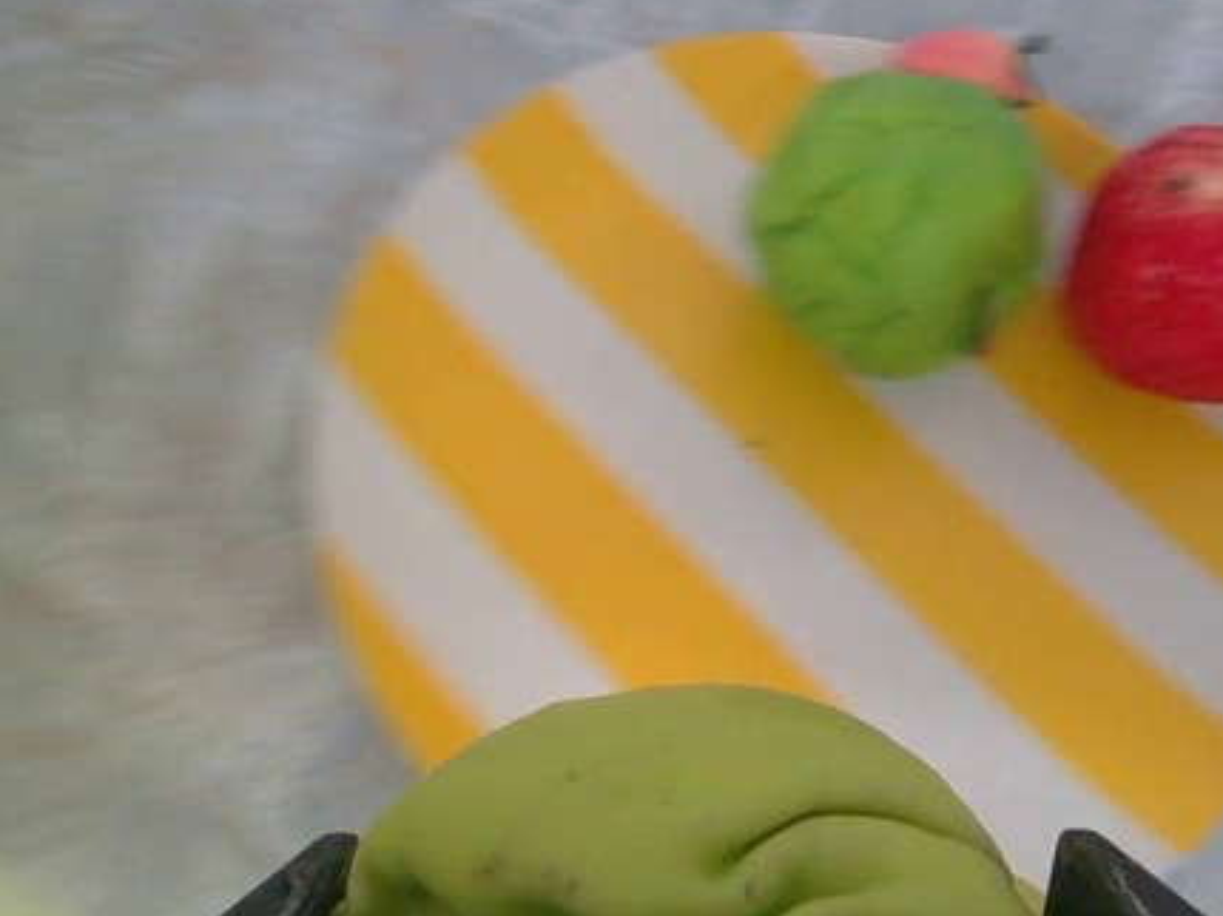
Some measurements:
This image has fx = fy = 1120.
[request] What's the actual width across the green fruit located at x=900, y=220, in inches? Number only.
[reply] 2.6
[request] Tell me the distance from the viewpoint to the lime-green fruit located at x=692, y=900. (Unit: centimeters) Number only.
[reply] 7.4
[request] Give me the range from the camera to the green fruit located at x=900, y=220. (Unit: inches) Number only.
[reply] 9.4
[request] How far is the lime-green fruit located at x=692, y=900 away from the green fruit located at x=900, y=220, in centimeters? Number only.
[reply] 19.0
